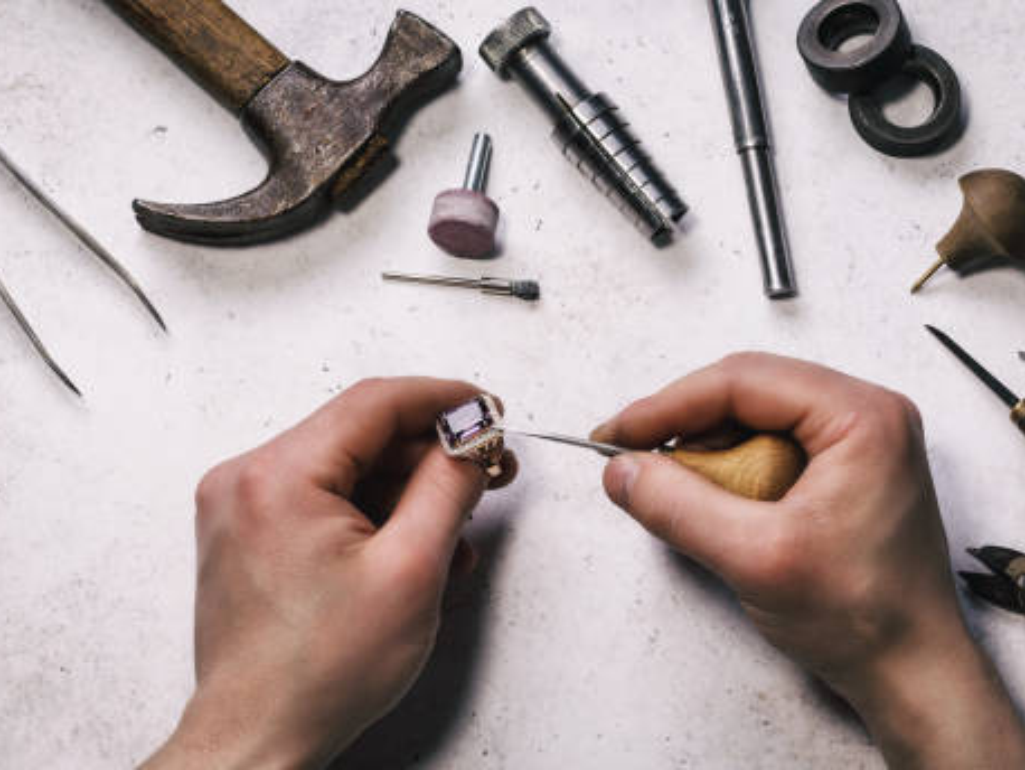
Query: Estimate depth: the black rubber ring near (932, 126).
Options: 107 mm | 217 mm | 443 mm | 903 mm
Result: 443 mm
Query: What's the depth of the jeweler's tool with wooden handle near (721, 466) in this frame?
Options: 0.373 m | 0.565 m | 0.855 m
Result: 0.373 m
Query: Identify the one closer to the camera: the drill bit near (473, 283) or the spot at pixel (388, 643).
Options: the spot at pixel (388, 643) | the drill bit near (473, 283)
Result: the spot at pixel (388, 643)
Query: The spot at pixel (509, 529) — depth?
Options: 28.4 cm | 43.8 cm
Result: 43.8 cm
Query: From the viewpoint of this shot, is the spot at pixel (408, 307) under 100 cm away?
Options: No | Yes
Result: Yes
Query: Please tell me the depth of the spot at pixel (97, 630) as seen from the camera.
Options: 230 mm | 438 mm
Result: 438 mm
